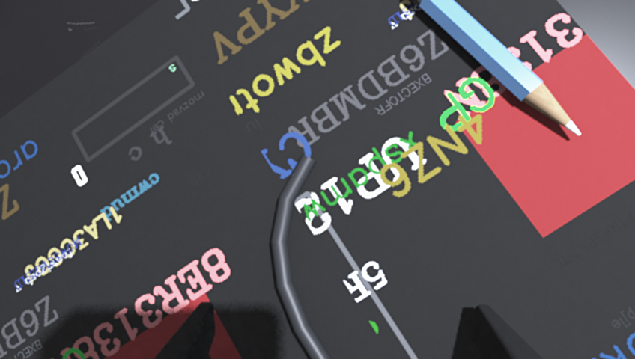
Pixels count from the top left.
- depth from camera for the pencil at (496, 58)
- The distance between the lens and the pencil at (496, 58) is 16.3 cm.
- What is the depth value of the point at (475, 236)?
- Measured from the camera, the point at (475, 236) is 16.6 cm away.
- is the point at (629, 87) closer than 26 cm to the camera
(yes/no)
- Yes.
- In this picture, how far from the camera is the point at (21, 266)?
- The point at (21, 266) lies at roughly 19.9 cm from the camera.
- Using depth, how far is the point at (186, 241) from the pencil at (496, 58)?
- The straight-line distance between the point at (186, 241) and the pencil at (496, 58) is 14.3 cm.
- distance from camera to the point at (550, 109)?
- The estimated depth of the point at (550, 109) from the camera is 15.9 cm.
